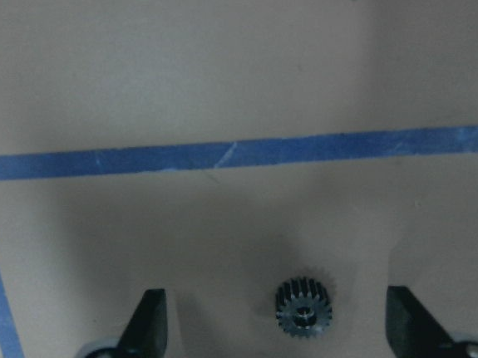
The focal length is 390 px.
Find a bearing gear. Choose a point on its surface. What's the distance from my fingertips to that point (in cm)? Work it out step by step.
Where the fingertips would meet: pixel (274, 298), depth ≈ 16.0 cm
Bearing gear: pixel (303, 308), depth ≈ 15.3 cm
Ahead = object depth − fingertip depth = 15.3 − 16.0 = -0.7 cm
Right of the fingertips ≈ 1.1 cm
Down from the fingertips ≈ 0.1 cm
Straight-line distance = √(ahead² + right² + down²) = √((-0.7)² + 1.1² + 0.1²) = 1.3 cm
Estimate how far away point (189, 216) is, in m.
0.15
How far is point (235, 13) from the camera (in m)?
0.13
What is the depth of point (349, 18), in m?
0.13
